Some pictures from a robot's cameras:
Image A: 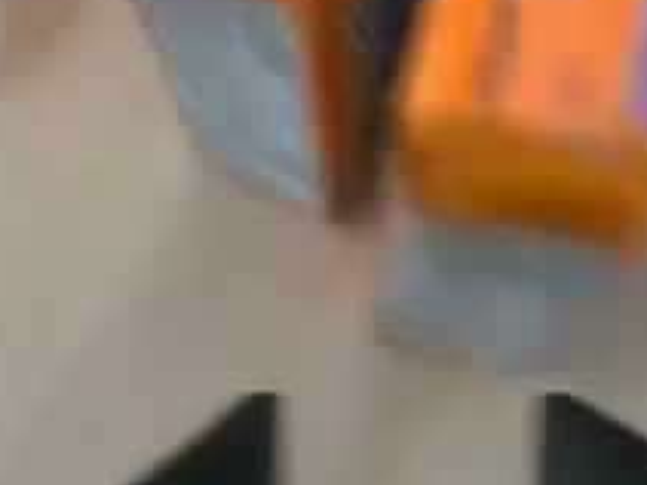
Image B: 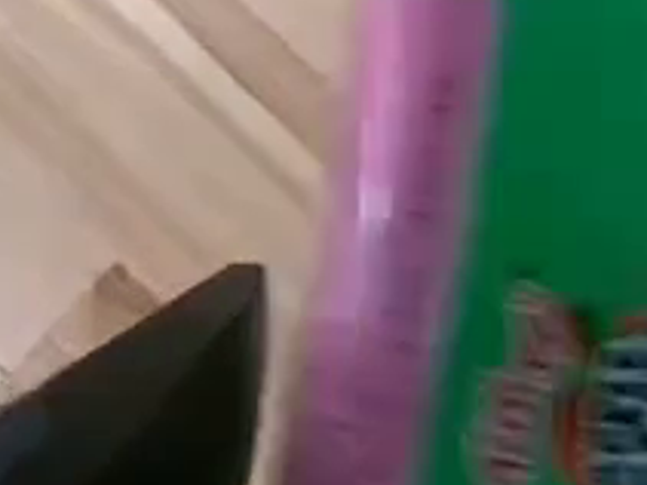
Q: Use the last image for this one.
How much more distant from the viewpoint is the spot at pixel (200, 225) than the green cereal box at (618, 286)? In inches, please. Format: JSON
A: {"value_in": 5.2}
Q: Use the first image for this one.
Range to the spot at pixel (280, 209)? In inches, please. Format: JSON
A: {"value_in": 10.5}
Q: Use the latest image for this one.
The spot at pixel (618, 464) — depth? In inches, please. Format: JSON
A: {"value_in": 3.1}
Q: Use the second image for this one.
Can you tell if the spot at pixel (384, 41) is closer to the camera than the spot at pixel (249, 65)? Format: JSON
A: {"value": true}
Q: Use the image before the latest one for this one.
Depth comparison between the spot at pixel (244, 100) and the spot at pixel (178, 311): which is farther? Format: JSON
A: {"value": "spot at pixel (178, 311)"}
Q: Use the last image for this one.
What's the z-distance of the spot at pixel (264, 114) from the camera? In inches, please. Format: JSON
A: {"value_in": 7.9}
